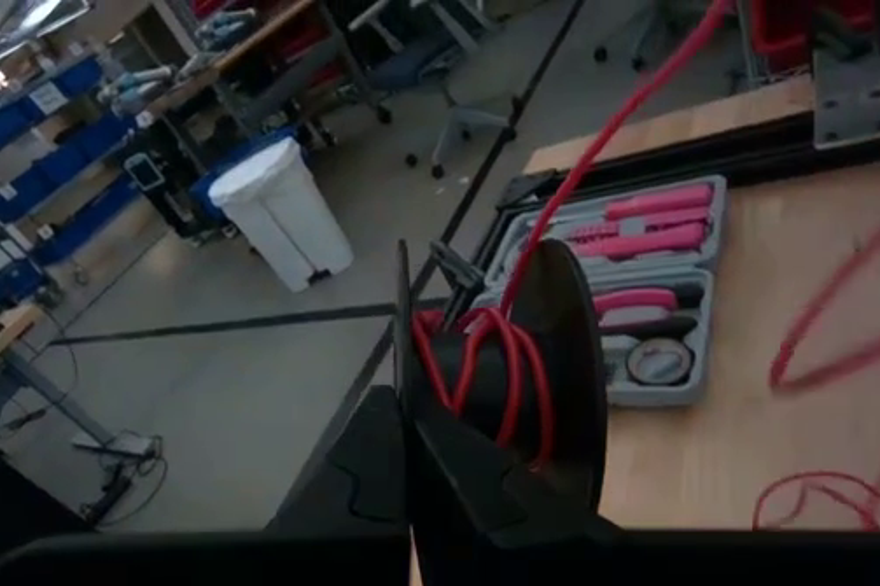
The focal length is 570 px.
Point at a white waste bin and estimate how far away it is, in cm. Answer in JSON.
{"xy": [265, 193], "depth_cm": 240.7}
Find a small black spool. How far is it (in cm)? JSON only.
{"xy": [572, 471], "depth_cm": 12.5}
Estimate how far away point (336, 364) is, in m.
2.124
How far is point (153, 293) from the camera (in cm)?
399.4
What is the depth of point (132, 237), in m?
4.994
